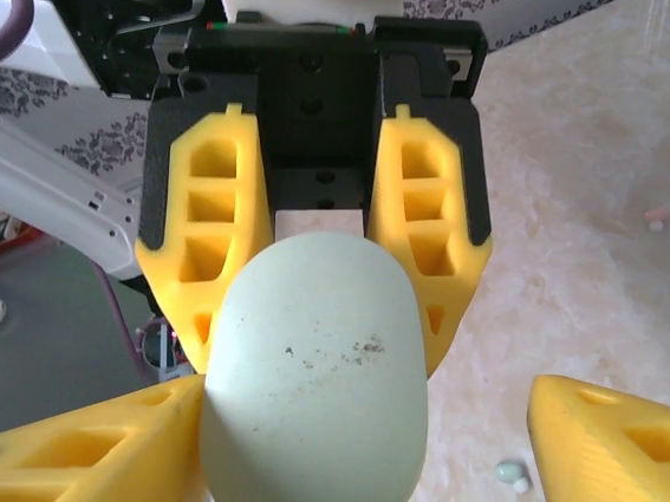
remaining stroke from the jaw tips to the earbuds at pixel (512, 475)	17 centimetres.
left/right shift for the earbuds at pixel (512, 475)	Right by 11 centimetres.
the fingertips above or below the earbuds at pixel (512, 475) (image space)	Above.
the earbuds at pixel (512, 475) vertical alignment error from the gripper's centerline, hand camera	Down by 27 centimetres.
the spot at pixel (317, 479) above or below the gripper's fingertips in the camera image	Below.
